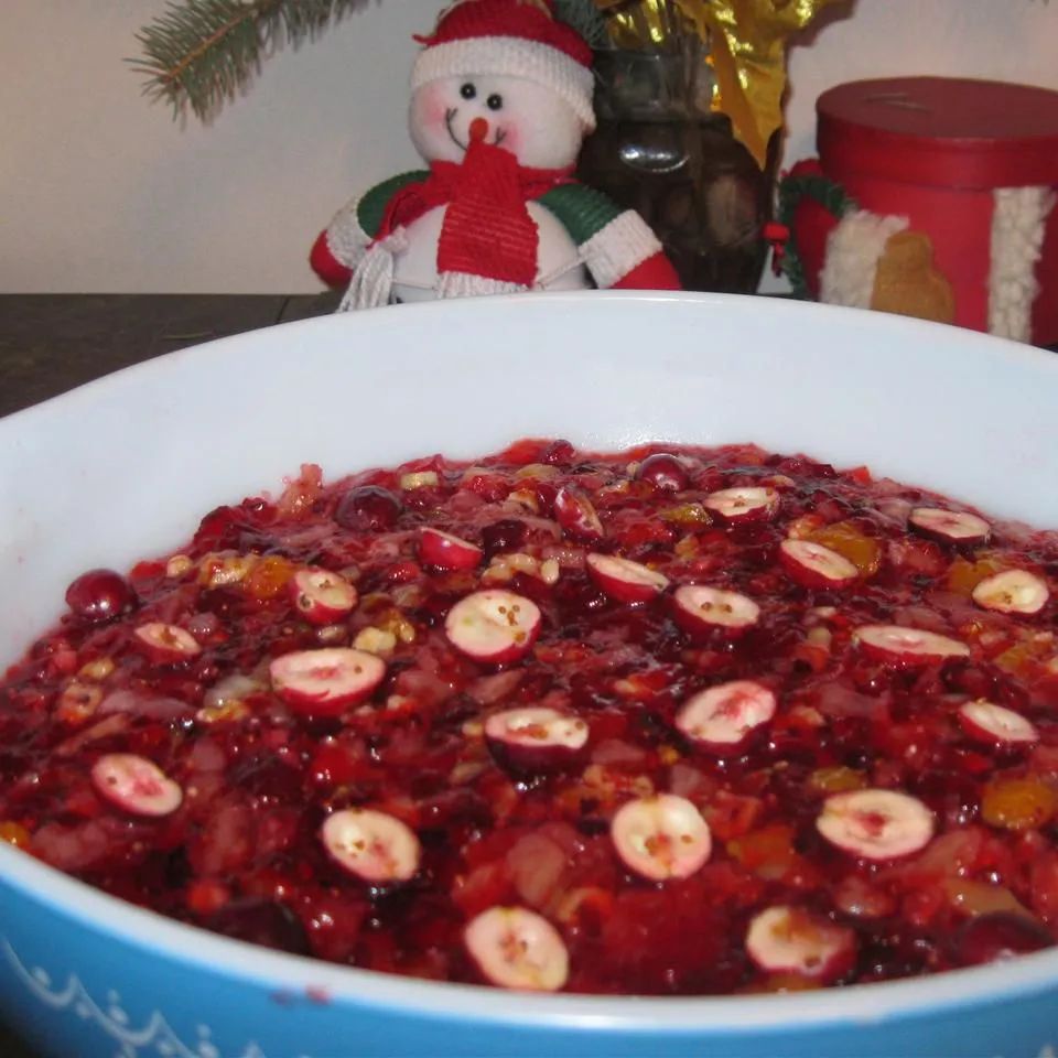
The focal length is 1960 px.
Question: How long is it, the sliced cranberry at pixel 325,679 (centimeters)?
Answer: I'd say 2.3 centimeters.

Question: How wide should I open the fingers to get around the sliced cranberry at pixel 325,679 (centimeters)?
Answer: Probably around 1.4 centimeters.

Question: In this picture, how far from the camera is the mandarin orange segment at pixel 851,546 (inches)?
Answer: The mandarin orange segment at pixel 851,546 sits about 18.0 inches away.

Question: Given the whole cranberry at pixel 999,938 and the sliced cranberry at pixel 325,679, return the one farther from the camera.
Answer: The sliced cranberry lies farther out.

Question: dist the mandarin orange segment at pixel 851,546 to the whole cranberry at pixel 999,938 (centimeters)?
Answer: My estimate is 12.4 centimeters.

